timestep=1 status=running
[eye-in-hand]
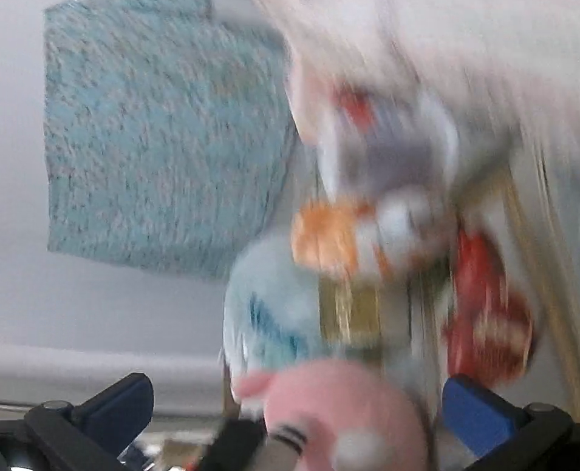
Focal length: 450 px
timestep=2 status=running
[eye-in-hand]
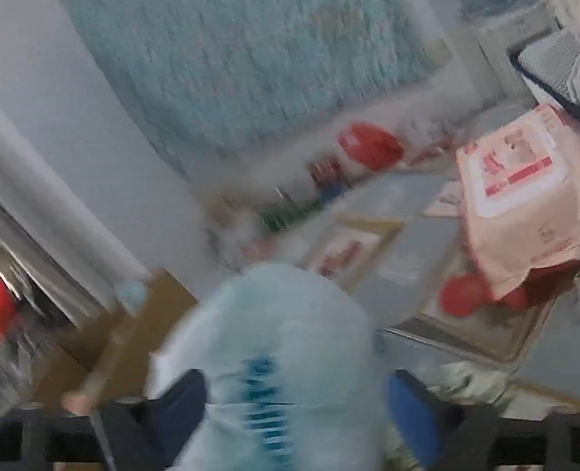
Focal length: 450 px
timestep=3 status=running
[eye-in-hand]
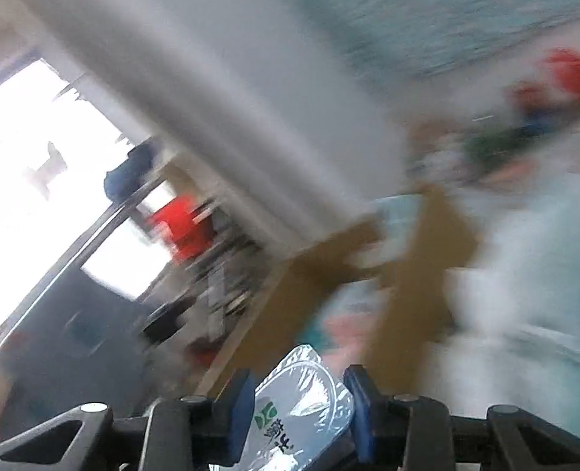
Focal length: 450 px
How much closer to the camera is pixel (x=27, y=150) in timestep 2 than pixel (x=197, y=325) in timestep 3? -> 0.88 m
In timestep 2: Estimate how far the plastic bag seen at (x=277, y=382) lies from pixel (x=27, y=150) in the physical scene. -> 1.59 m
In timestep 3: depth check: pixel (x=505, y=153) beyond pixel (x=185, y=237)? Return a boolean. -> false
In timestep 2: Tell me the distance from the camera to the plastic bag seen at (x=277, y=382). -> 0.26 m
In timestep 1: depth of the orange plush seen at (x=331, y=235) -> 0.26 m
